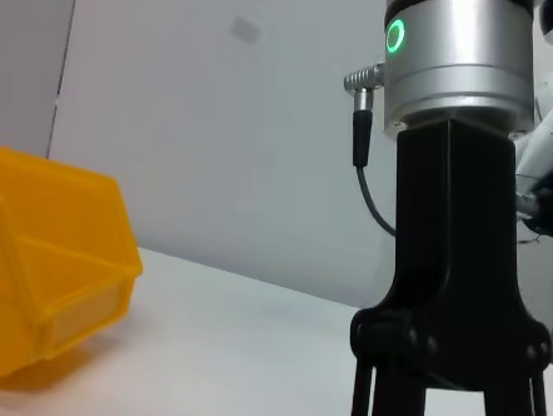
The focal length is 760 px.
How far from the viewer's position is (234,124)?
33.39 inches

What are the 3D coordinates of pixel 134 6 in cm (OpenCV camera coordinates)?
(-15.7, -22.3, 85.2)

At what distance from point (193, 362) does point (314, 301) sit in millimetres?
252

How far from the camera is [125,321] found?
24.30 inches

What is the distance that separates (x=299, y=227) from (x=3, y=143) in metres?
0.325

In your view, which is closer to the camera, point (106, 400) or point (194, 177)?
point (106, 400)

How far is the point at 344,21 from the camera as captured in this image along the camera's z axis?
81.2 cm

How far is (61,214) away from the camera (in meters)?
0.562

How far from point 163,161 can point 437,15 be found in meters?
0.608

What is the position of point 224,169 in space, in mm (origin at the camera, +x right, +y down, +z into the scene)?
(-58, -43, 857)

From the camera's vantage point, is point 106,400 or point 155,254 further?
point 155,254

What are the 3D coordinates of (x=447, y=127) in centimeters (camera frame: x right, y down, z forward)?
(6.4, -3.0, 28.4)

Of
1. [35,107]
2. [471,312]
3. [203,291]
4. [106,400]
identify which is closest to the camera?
[471,312]

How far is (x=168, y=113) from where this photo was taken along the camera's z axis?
0.861m

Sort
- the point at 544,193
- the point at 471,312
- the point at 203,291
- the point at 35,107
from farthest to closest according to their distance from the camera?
1. the point at 544,193
2. the point at 35,107
3. the point at 203,291
4. the point at 471,312

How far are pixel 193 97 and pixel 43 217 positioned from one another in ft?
1.069

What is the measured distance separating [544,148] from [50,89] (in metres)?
1.274

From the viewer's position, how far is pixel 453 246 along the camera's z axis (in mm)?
272

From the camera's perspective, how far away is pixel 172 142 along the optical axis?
0.864 meters

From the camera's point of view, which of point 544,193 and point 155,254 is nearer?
point 155,254

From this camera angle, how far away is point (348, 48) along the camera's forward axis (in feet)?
2.675

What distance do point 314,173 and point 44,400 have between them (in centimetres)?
44.8

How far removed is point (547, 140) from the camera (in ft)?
5.862
